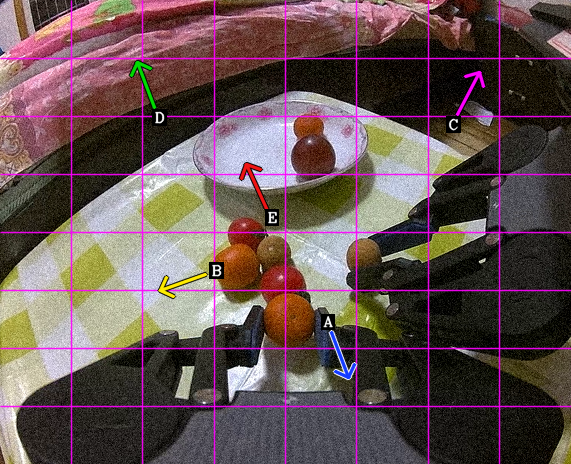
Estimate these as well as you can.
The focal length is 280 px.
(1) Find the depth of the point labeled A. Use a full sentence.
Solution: The image puts the point labeled A at a depth of 15.0 cm.
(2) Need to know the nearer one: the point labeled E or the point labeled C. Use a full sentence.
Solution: Comparing how far the point labeled E and the point labeled C are from the camera, the nearer is the point labeled E.
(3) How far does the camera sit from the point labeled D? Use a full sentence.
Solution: In this image, the depth of the point labeled D is roughly 25.8 cm.
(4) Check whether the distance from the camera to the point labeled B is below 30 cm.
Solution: Yes.
